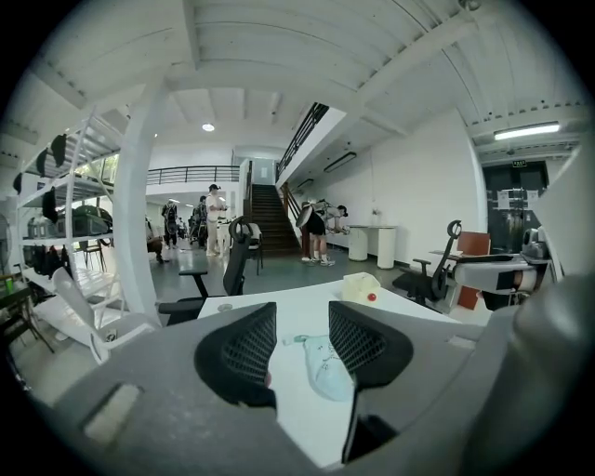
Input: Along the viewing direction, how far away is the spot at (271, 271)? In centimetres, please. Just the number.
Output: 227.8
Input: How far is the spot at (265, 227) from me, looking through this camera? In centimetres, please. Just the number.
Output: 402.9
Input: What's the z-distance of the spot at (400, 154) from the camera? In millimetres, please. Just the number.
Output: 2085
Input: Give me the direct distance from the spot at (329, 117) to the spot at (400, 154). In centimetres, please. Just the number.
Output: 146.8
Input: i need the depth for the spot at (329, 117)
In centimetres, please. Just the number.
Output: 191.9
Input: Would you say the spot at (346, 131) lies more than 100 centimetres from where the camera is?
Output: Yep
